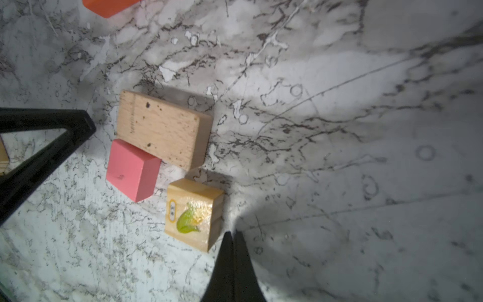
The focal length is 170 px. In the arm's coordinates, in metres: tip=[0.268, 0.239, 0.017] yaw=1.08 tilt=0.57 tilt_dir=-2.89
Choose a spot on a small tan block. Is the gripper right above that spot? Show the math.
Small tan block: pixel (195, 200)
Going straight down, the gripper lands at: (235, 236)
Offset right in the picture: about -0.017 m
Offset up in the picture: about 0.024 m
Picture right, in the arm's axes = (cos(yaw), sin(yaw)) = (cos(1.08), sin(1.08)) = (0.471, 0.882)
Picture up, in the arm's axes = (-sin(yaw), cos(yaw)) = (-0.882, 0.471)
Move = offset right * picture right + offset up * picture up = -0.017 * (0.471, 0.882) + 0.024 * (-0.882, 0.471) = (-0.029, -0.004) m
New position = tip + move = (0.268, 0.239) + (-0.029, -0.004) = (0.239, 0.235) m
Length of the move = sqrt((-0.029)^2 + (-0.004)^2) = 0.029 m
Lined up (within 0.02 m)? 0.029 >= 0.02, so no
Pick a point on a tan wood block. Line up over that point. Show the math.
Tan wood block: pixel (168, 130)
Going straight down, the gripper lands at: (235, 236)
Offset right in the picture: about -0.032 m
Offset up in the picture: about 0.059 m
Picture right, in the arm's axes = (cos(yaw), sin(yaw)) = (cos(1.08), sin(1.08)) = (0.471, 0.882)
Picture up, in the arm's axes = (-sin(yaw), cos(yaw)) = (-0.882, 0.471)
Move = offset right * picture right + offset up * picture up = -0.032 * (0.471, 0.882) + 0.059 * (-0.882, 0.471) = (-0.067, 0.000) m
New position = tip + move = (0.268, 0.239) + (-0.067, 0.000) = (0.201, 0.239) m
Length of the move = sqrt((-0.067)^2 + 0.000^2) = 0.067 m
Already lined up (within 0.02 m)? 0.067 >= 0.02, so no
